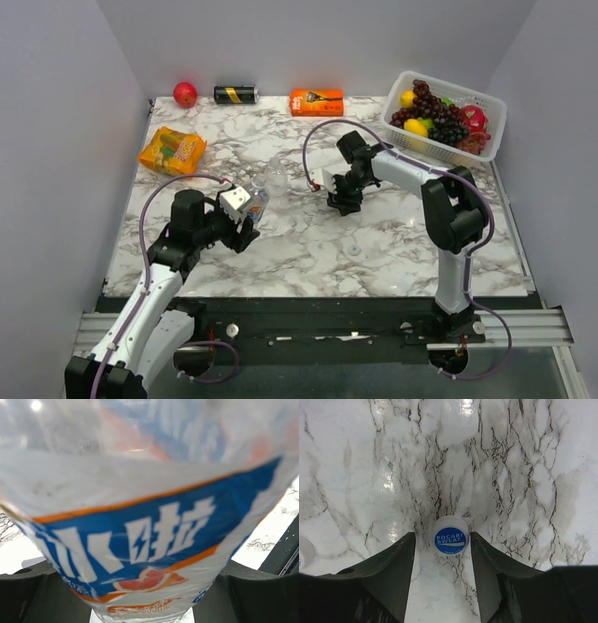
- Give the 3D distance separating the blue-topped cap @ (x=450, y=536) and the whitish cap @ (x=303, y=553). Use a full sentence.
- The segment joining the blue-topped cap @ (x=450, y=536) and the whitish cap @ (x=303, y=553) has a length of 13.8 cm.
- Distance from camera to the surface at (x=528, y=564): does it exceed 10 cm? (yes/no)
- Yes
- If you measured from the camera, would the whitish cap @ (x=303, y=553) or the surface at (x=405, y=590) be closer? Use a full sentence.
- The nearer to the camera, of the whitish cap @ (x=303, y=553) and the surface at (x=405, y=590), is the surface at (x=405, y=590).
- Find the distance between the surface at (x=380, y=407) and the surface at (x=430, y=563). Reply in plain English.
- Straight-line distance, the surface at (x=380, y=407) to the surface at (x=430, y=563): 12.9 cm.
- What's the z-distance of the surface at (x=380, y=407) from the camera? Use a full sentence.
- The camera sees the surface at (x=380, y=407) at a depth of 12.0 cm.
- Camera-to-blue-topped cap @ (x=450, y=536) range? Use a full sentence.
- Relative to the camera, the blue-topped cap @ (x=450, y=536) sits at a depth of 13.5 cm.
